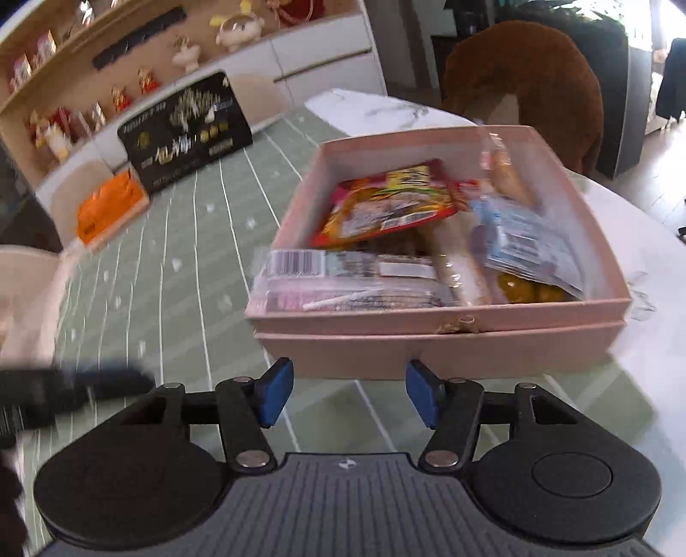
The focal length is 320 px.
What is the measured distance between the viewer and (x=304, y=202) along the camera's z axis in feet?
0.734

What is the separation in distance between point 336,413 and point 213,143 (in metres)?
0.516

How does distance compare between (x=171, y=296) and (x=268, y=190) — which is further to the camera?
(x=268, y=190)

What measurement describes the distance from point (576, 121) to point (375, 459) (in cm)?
86.6

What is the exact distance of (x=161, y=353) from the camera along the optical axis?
0.250 m

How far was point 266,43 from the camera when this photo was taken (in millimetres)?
965

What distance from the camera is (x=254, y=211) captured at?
357 mm

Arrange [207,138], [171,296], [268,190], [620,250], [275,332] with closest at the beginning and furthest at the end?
[275,332]
[620,250]
[171,296]
[268,190]
[207,138]

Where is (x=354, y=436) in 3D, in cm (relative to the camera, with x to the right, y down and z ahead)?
(0.4, 8.3, 16.8)

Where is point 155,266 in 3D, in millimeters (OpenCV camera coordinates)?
(-239, -30, 347)

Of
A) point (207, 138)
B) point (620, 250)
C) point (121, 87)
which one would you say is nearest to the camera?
point (620, 250)

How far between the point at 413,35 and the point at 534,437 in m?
3.315

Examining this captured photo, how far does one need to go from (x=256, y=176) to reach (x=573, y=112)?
0.742 meters

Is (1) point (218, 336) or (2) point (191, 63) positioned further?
(2) point (191, 63)

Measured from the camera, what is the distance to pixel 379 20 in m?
2.337

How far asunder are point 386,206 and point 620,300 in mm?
160

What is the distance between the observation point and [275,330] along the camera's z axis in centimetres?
15.0

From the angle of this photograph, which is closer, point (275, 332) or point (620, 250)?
point (275, 332)

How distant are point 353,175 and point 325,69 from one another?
46.89 inches

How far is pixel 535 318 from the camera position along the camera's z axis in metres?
0.116

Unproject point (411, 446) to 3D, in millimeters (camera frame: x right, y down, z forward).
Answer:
(35, 85, 156)

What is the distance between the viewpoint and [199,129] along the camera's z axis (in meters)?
0.475

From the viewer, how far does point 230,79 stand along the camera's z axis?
2.460ft
